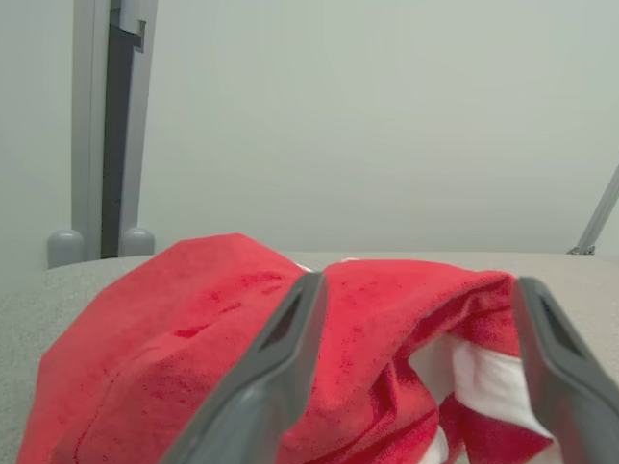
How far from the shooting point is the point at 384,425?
0.515 ft

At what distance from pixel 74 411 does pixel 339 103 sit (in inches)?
23.51

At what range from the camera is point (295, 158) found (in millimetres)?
737

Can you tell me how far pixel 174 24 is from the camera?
596 millimetres

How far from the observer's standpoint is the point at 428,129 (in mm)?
803

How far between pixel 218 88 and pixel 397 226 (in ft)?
1.319

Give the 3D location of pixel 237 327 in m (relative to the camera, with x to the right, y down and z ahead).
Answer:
(-0.023, 0.032, 0.166)

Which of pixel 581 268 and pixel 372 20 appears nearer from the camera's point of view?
pixel 581 268

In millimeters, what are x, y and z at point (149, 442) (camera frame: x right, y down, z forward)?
(-50, 67, 160)

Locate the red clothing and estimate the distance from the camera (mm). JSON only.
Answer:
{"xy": [176, 383], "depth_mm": 158}

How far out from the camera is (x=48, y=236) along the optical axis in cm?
65.8

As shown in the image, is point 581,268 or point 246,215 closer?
point 581,268

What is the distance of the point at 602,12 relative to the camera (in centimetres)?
82.1

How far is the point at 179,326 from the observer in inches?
7.70

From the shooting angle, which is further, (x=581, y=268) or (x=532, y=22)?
(x=532, y=22)

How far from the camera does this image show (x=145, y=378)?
0.524 feet

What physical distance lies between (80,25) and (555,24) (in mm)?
727

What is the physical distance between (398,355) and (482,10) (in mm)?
736
